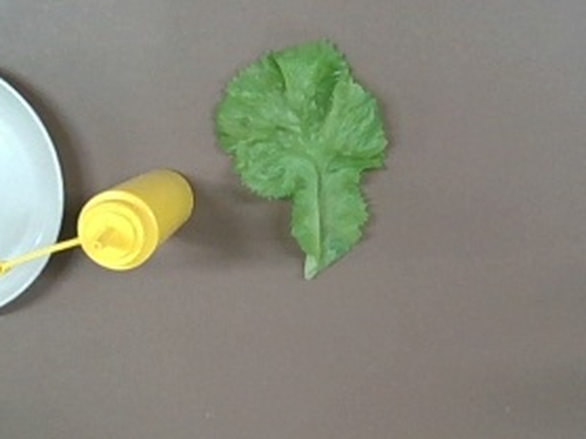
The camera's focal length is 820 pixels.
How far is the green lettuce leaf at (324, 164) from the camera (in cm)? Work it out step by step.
Real size ~ 14.1 cm
Endpoints: (257, 63), (364, 223)
Size in the image = sqrt((364 - 257)**2 + (223 - 63)**2) = 192 px
Depth = focal length * real size / size in the image = 820 * 14.1 / 192 = 60.2 cm
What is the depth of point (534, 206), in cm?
61.2
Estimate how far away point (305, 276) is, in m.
0.625
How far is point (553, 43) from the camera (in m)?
0.588
